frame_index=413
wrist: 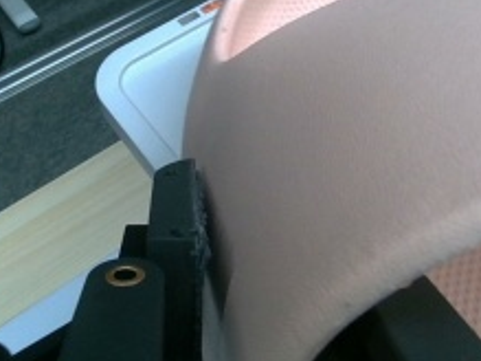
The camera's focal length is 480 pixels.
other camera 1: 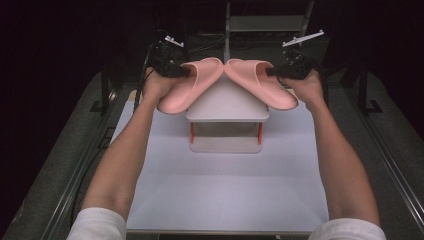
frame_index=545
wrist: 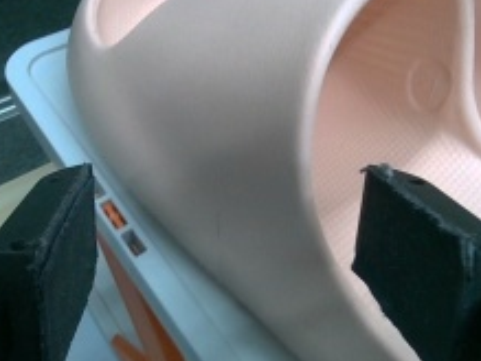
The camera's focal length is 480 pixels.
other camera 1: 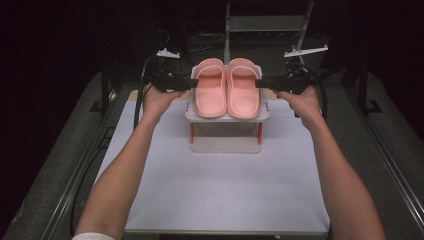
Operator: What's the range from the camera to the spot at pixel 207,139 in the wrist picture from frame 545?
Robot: 127 millimetres from the camera.
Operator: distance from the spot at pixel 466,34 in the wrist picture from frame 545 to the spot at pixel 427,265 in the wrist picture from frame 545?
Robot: Close to 94 millimetres.
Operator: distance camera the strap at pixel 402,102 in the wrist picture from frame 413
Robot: Its depth is about 70 millimetres.
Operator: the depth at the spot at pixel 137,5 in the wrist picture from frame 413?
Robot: Depth: 1422 millimetres.
